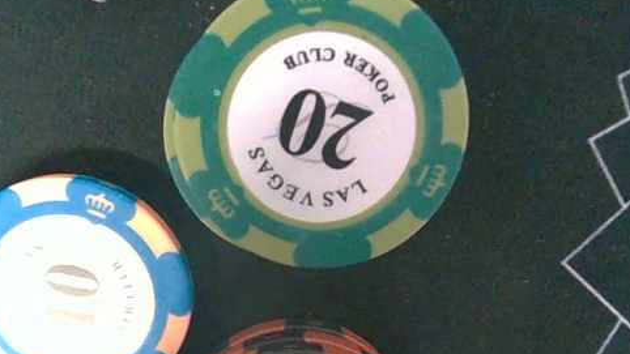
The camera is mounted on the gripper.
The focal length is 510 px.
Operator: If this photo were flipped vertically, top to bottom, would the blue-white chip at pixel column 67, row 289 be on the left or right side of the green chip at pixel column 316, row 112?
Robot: left
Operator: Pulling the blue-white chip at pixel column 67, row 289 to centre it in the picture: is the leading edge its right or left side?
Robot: right
